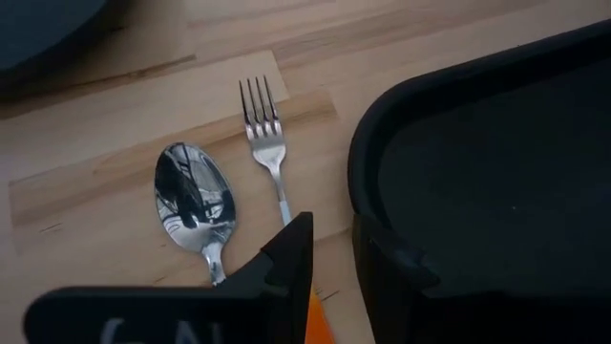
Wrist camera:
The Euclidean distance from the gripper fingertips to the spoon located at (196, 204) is 9.2 centimeters.
